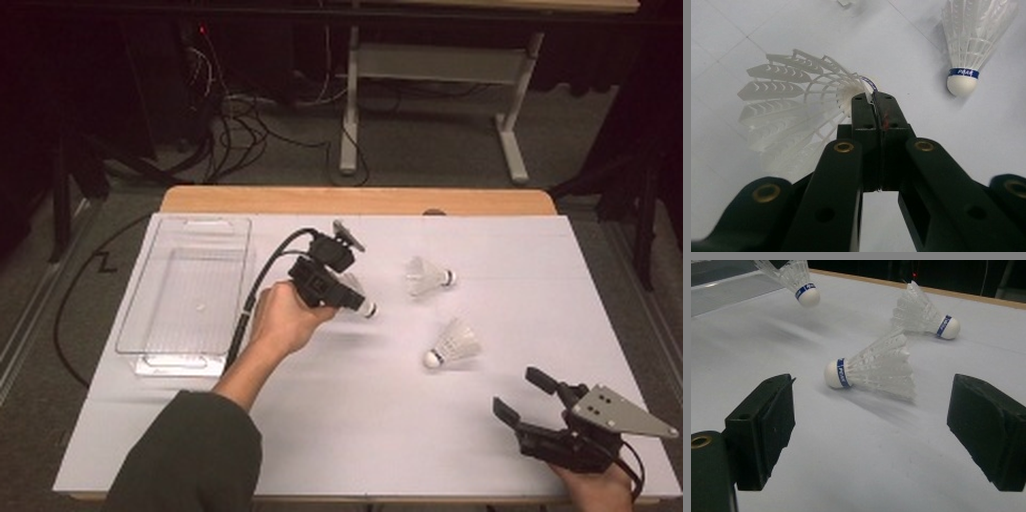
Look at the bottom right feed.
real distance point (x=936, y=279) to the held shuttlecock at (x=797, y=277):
164.7 cm.
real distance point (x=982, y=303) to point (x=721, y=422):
40.5 cm.
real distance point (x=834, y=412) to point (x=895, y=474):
7.1 cm.
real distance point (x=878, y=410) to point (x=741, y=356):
17.5 cm.
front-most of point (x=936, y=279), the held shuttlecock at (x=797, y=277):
The held shuttlecock at (x=797, y=277).
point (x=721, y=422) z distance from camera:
19.2 cm.
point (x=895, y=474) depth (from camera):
15.5 cm.
